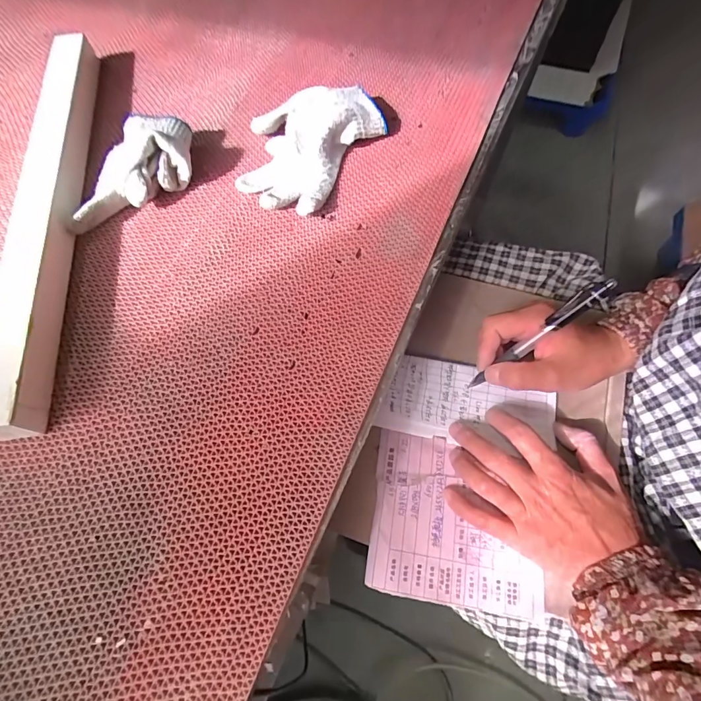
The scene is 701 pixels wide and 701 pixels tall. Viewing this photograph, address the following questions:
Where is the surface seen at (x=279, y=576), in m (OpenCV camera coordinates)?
(-0.048, 0.154, 0.263)

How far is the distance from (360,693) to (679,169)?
1.692 m

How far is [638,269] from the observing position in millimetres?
1240

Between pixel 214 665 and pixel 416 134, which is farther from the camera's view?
pixel 416 134

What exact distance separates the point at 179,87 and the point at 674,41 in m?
1.433

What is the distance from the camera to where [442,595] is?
318mm

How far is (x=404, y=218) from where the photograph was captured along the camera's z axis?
385 mm

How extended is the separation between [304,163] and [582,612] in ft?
1.468

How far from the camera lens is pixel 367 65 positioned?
0.475 m

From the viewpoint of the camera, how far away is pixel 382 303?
0.349 m

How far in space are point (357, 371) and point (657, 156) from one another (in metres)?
1.469

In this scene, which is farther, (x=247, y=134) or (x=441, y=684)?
(x=441, y=684)

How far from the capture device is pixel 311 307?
1.148 feet

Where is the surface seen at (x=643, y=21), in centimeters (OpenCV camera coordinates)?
(82.6, -92.9, 109.0)

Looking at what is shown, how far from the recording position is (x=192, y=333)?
0.342 meters

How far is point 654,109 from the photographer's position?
46.86 inches

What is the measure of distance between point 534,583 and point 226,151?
1.687 ft

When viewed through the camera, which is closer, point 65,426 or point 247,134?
point 65,426

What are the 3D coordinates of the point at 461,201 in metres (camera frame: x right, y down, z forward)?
(0.114, -0.153, 0.396)

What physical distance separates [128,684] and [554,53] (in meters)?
1.159

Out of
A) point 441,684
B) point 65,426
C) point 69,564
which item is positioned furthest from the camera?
point 441,684

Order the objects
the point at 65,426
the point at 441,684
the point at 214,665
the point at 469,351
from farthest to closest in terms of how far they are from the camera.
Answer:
the point at 441,684, the point at 469,351, the point at 65,426, the point at 214,665

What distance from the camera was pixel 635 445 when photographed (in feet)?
1.169
